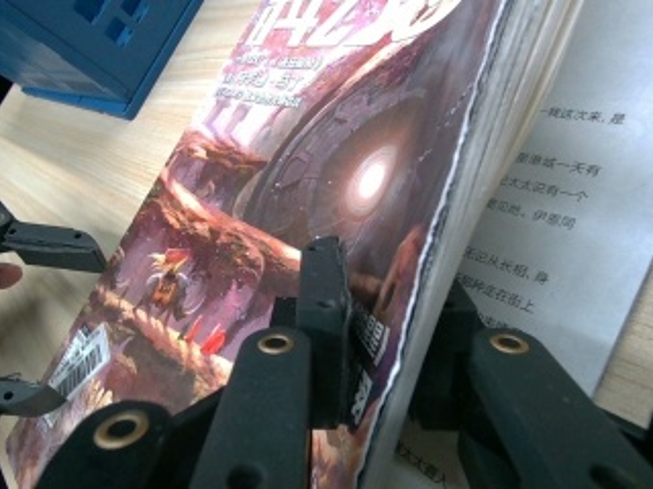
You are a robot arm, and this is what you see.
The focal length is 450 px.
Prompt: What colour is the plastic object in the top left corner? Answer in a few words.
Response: Dark blue

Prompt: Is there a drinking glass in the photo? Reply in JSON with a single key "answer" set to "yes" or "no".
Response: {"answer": "no"}

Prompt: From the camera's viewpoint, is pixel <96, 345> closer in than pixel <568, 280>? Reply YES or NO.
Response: NO

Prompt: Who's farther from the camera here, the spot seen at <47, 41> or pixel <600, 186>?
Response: The spot seen at <47, 41>

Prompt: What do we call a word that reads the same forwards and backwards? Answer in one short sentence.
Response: It is called a palindrome.

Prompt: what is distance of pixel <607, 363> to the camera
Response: 9.0cm

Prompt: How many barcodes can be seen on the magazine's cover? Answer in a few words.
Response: One barcode

